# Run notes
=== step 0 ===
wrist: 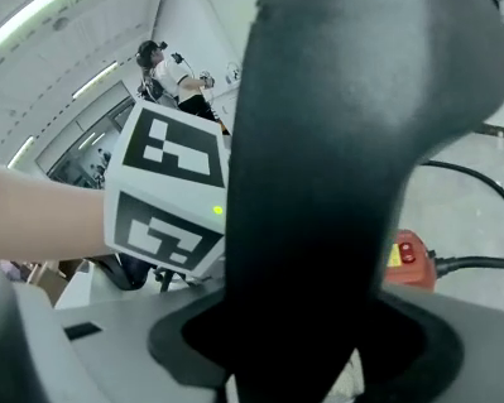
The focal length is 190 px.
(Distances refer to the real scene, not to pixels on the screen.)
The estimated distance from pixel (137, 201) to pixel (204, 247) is 49 millimeters.
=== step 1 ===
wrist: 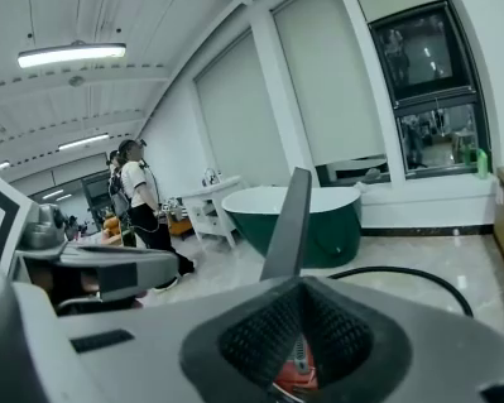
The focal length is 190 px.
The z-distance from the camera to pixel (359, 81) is 1243 millimeters.
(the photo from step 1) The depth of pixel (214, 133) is 2897 millimeters.
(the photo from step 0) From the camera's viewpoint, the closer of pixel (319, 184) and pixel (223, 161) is pixel (319, 184).
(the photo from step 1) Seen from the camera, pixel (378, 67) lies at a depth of 1001 millimeters.
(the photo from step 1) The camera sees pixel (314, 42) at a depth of 1392 millimeters.
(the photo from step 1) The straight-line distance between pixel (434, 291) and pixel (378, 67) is 1597 millimeters.
